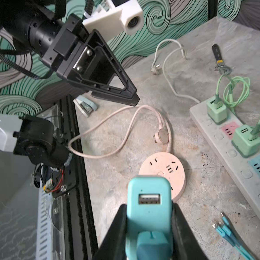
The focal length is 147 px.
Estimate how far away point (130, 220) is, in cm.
8.0
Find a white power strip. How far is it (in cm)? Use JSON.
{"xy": [233, 154], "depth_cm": 29.1}
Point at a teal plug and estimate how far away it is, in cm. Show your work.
Location: (148, 202)
Opposite edges: (127, 218), (170, 218)
Apparent size = 170 - 127 = 43 px
Real size: about 2.4 cm
Distance from the camera = focal length * real size / apparent size = 147 * 2.4 / 43 = 8.2 cm
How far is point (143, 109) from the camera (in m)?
0.469
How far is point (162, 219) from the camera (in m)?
0.079
